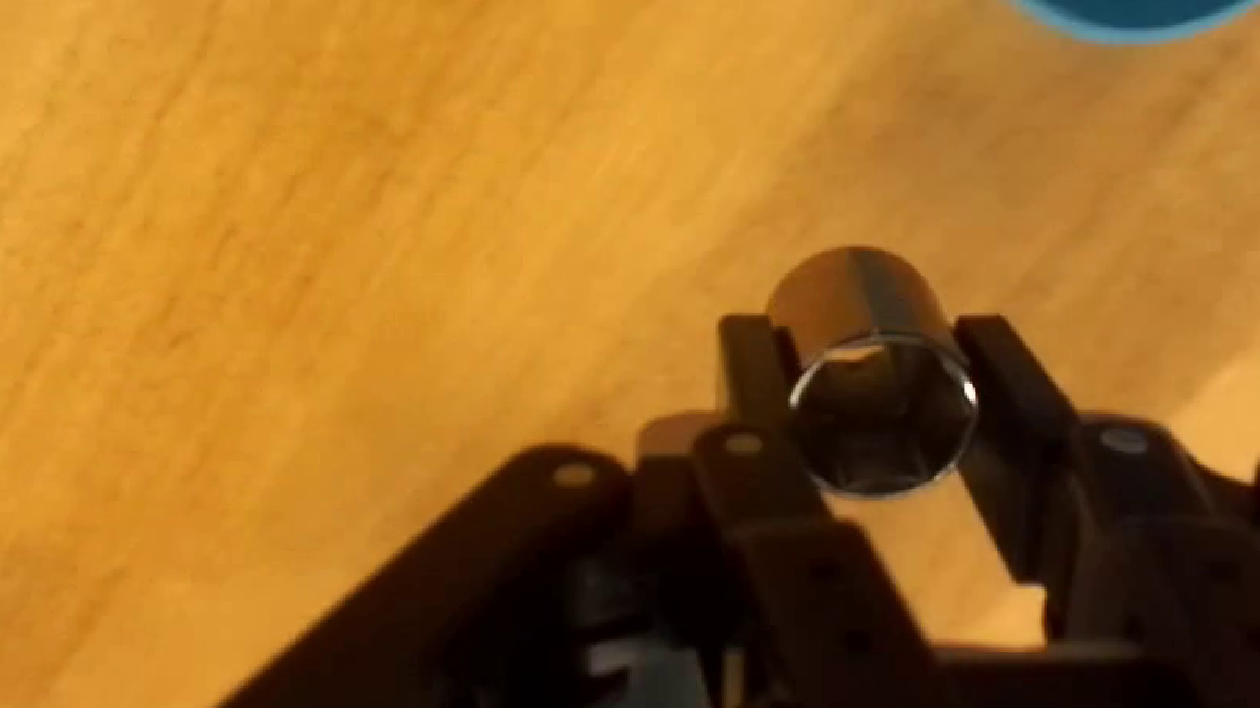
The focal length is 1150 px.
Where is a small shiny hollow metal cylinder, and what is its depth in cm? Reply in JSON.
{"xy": [883, 393], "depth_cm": 16.0}
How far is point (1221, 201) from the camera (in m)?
0.31
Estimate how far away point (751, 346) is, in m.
0.16
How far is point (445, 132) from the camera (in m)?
0.27
